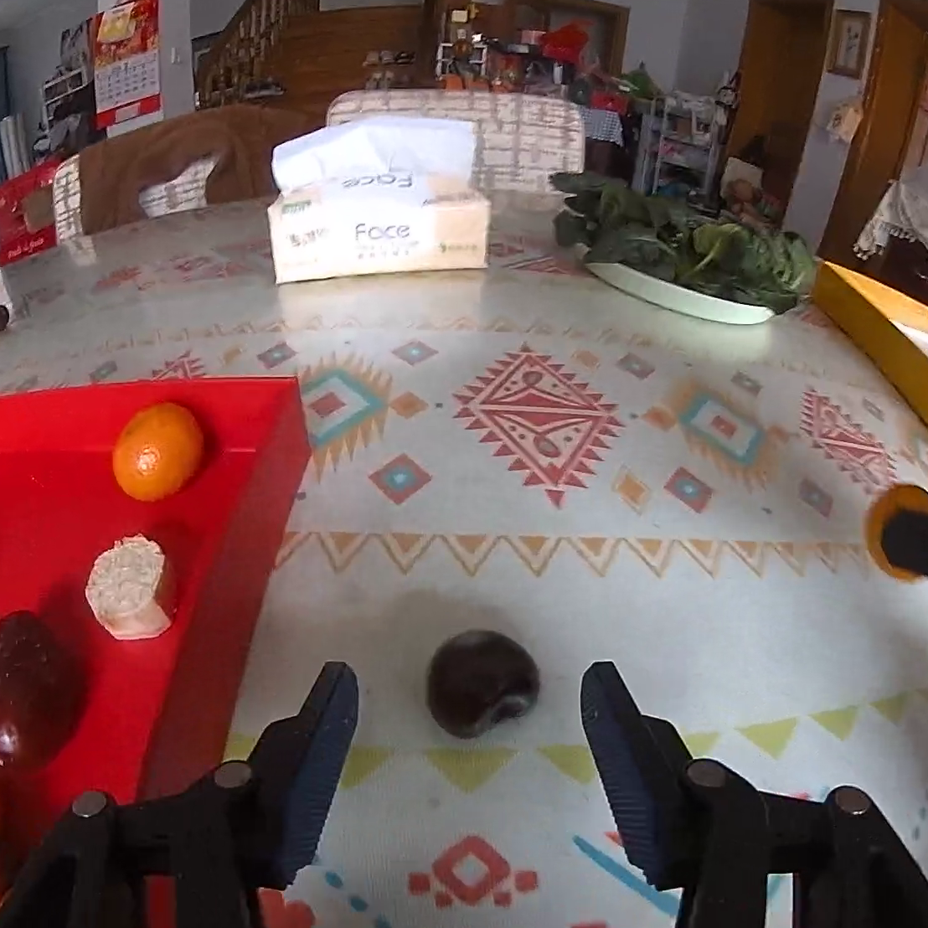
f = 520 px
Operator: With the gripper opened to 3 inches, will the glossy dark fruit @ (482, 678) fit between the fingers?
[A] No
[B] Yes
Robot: B
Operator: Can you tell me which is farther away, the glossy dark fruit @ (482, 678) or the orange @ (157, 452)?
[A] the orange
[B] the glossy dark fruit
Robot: A
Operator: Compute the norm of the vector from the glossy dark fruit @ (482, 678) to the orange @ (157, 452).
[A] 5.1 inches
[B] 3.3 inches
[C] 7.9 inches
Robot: A
